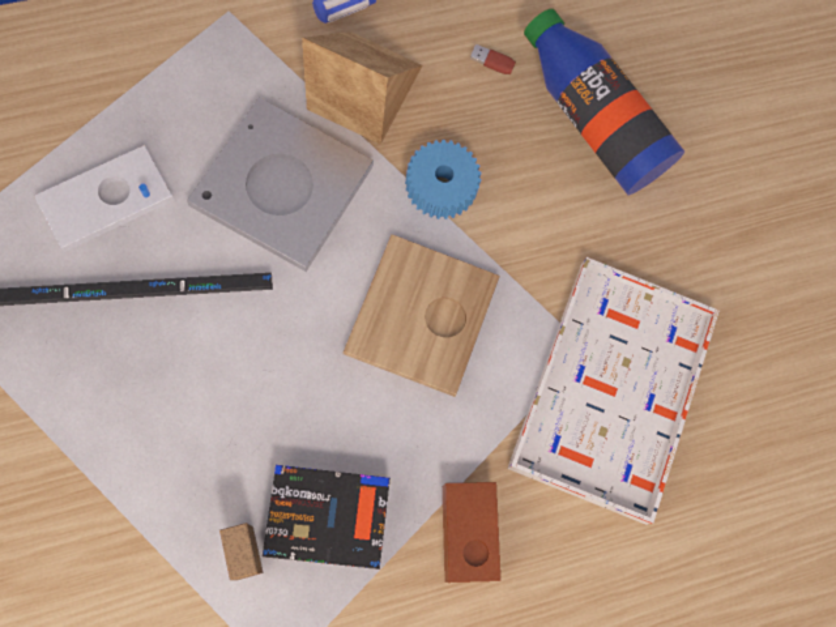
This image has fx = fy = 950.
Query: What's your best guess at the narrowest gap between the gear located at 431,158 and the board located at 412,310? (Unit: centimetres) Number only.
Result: 2.7
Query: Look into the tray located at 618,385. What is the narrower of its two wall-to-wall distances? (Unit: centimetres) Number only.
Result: 10.0
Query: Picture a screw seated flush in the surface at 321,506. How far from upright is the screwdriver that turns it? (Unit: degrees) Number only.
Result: 0
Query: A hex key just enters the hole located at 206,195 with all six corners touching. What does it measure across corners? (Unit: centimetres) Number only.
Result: 0.7
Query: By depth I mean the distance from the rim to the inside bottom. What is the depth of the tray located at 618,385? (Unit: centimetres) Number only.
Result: 1.4
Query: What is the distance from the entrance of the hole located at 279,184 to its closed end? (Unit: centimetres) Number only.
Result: 0.8
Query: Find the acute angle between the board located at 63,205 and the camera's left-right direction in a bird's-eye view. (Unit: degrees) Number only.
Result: 30
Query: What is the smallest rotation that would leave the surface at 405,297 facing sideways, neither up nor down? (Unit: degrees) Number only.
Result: 90
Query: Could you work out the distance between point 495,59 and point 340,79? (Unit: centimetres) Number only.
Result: 14.8
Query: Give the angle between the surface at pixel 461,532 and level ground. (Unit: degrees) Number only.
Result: 0
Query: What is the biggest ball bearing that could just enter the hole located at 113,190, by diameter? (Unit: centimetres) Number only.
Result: 2.3
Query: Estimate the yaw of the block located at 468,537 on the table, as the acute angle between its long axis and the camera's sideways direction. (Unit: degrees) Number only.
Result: 89
